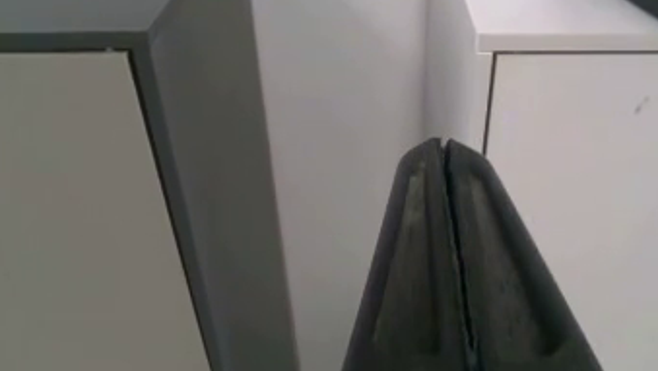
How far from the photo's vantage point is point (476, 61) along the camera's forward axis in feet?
1.024

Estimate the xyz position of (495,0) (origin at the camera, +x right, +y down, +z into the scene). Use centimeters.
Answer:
(9.0, -10.0, 33.9)

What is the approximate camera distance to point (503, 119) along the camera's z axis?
0.332m

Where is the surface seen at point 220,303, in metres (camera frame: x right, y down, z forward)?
(-0.078, 0.085, 0.465)

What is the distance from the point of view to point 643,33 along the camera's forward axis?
301 mm

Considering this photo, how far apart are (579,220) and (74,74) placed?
29.2 cm

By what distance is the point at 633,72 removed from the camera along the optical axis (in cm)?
31.2

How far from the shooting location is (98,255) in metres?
0.410

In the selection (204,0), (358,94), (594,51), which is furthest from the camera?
(358,94)

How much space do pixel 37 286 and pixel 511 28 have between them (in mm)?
338

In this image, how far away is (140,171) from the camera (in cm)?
36.6

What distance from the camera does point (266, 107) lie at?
25.70 inches

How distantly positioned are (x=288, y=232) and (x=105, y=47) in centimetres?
44.6

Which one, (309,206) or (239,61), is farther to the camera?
(309,206)

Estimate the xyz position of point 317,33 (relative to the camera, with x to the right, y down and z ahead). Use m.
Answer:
(-0.011, -0.143, 0.605)

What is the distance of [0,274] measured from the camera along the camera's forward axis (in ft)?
1.407

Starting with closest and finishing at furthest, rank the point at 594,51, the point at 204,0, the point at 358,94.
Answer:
the point at 594,51 < the point at 204,0 < the point at 358,94

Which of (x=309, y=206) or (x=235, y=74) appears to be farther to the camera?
(x=309, y=206)

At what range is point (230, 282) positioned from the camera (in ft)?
1.614

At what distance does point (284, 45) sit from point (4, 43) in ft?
1.039

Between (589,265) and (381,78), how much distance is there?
11.82 inches

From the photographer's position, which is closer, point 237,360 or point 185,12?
point 185,12

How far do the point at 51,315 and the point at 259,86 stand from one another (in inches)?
10.85
